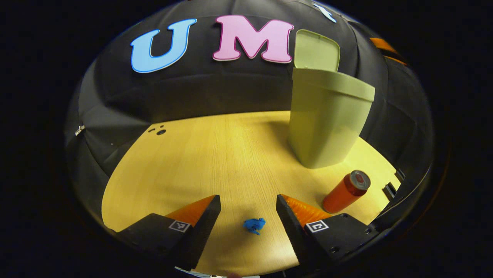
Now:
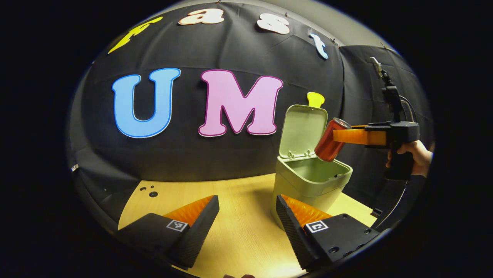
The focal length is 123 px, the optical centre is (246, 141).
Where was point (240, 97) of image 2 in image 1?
[253, 32]
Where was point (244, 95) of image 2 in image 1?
[257, 31]
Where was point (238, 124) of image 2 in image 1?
[252, 51]
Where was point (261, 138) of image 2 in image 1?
[276, 66]
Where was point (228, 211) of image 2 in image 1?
[240, 141]
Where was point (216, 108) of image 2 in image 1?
[230, 38]
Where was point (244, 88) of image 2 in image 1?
[256, 27]
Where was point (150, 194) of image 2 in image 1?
[158, 133]
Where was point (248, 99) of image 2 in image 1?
[260, 33]
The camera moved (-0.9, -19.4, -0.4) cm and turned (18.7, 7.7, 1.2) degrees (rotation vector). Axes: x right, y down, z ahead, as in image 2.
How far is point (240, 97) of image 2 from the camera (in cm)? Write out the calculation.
Same point in image 1: (253, 32)
Lens distortion: too large to triangulate
Estimated depth ≈ 46.2 cm
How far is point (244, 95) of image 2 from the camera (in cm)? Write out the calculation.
Same point in image 1: (257, 31)
Lens distortion: too large to triangulate
Estimated depth ≈ 46.9 cm
